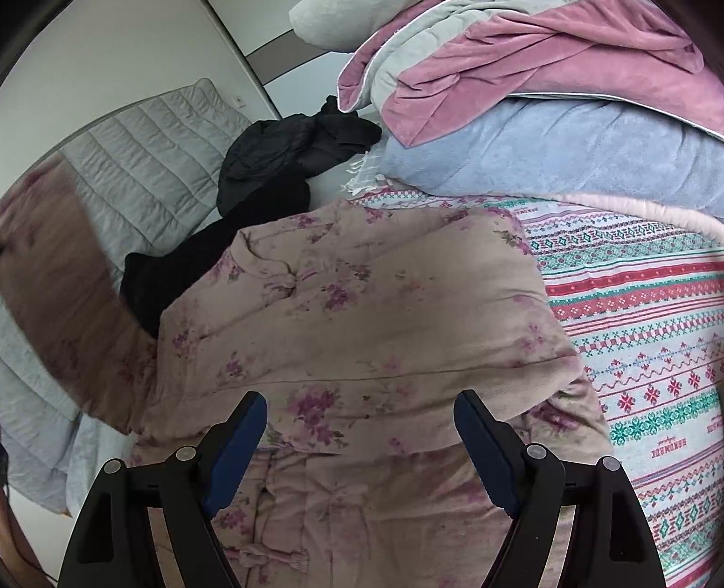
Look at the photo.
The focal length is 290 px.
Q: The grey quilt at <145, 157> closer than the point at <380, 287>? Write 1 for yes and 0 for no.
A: 0
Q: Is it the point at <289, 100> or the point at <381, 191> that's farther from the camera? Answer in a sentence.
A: When the point at <289, 100> and the point at <381, 191> are compared by camera distance, the farther is the point at <289, 100>.
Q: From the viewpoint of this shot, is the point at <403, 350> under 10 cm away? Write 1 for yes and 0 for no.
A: 0
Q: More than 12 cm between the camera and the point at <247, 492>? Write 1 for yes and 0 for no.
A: 1
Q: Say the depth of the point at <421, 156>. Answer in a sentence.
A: The photo places the point at <421, 156> at a depth of 35.1 cm.
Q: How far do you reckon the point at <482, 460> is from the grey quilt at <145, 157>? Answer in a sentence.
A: The straight-line distance between the point at <482, 460> and the grey quilt at <145, 157> is 117.6 cm.
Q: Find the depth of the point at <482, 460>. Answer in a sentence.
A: The estimated depth of the point at <482, 460> from the camera is 7.6 cm.
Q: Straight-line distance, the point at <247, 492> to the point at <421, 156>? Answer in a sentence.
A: The point at <421, 156> lies at a distance from the point at <247, 492> of about 41.9 cm.
